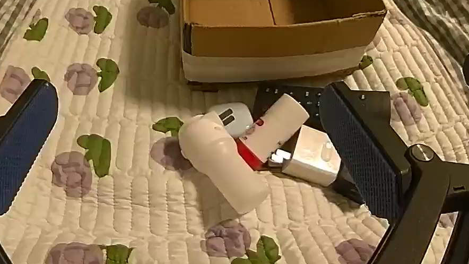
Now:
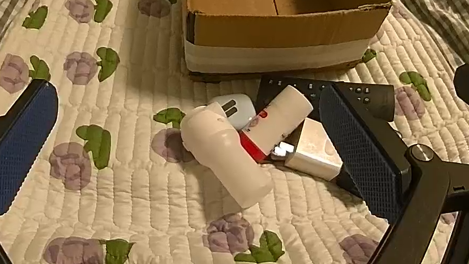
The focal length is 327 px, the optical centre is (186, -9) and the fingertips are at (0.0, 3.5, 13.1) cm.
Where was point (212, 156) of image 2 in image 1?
[209, 163]
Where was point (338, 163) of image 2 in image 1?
[334, 169]
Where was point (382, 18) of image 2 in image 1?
[378, 25]
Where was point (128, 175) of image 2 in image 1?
[127, 183]
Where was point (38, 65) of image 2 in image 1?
[39, 76]
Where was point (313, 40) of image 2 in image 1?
[309, 49]
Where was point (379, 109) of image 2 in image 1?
[377, 113]
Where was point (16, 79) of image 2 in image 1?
[18, 90]
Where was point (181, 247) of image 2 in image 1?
[179, 251]
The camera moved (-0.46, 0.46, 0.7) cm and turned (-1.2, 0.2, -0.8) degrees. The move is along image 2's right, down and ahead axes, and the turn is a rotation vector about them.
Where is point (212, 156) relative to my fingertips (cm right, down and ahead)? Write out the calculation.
Match in image 1: (209, 163)
Lens distortion: too large to triangulate
Depth ≈ 24.4 cm
Right of the camera ≈ 2.1 cm
Down from the camera ≈ 13.5 cm
From the fingertips = (right, down, depth) - fingertips = (2.1, 13.5, 24.4) - (0.0, 3.5, 13.1) = (2.1, 10.0, 11.3) cm
Between the fingers? no
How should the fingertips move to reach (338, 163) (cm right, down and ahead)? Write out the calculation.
Match in image 1: (334, 169)
Lens distortion: too large to triangulate
Depth ≈ 24.4 cm
Right of the camera ≈ 13.8 cm
Down from the camera ≈ 15.6 cm
From the fingertips = (right, down, depth) - fingertips = (13.8, 15.6, 24.4) - (0.0, 3.5, 13.1) = (13.8, 12.1, 11.3) cm
Between the fingers? no
